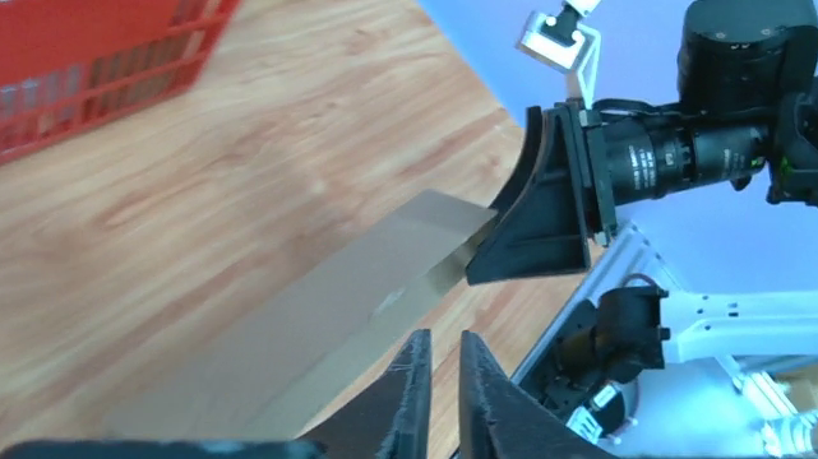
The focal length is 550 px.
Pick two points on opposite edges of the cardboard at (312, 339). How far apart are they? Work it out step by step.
Physical size ≈ 6.3 cm
Edge pixels: (280, 293), (346, 387)
Apparent size = √((346 - 280)² + (387 - 293)²) = 115 px
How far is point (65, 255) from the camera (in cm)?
42.4
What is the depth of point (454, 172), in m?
0.699
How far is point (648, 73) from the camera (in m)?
0.728
